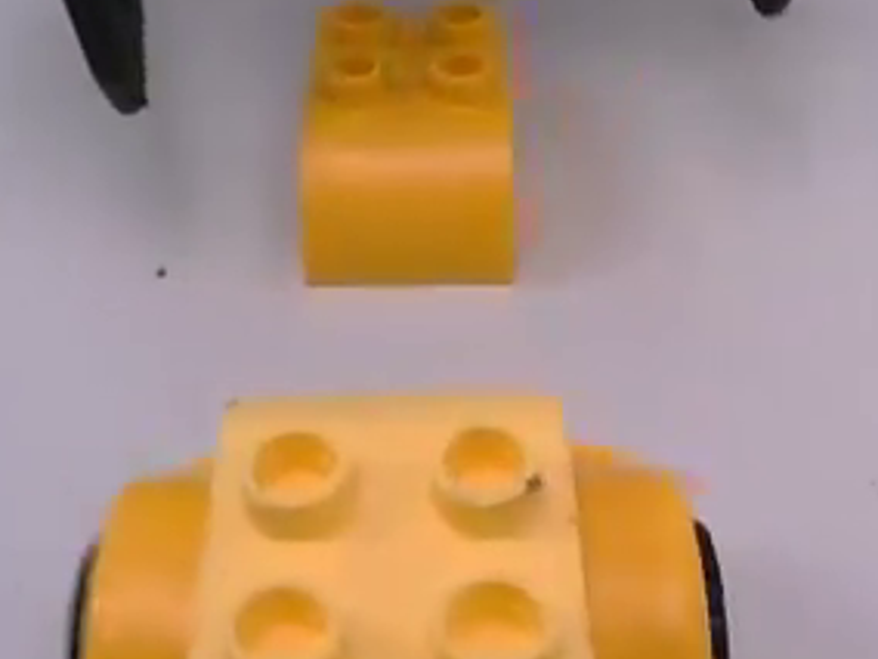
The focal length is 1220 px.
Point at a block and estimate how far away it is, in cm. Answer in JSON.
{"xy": [409, 171], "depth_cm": 17.5}
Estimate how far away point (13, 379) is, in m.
0.17
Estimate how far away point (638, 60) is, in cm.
22.8
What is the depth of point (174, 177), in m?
0.20
